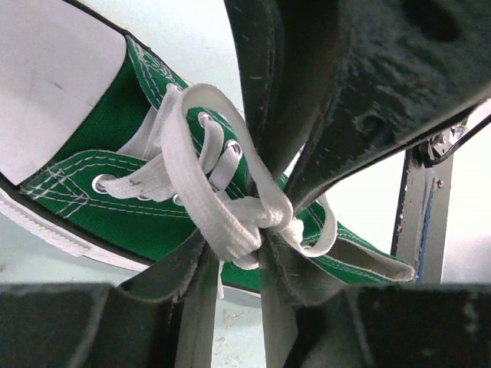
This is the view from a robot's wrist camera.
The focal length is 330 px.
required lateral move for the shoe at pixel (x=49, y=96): Left.
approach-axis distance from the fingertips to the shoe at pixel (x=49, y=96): 1.3 cm.
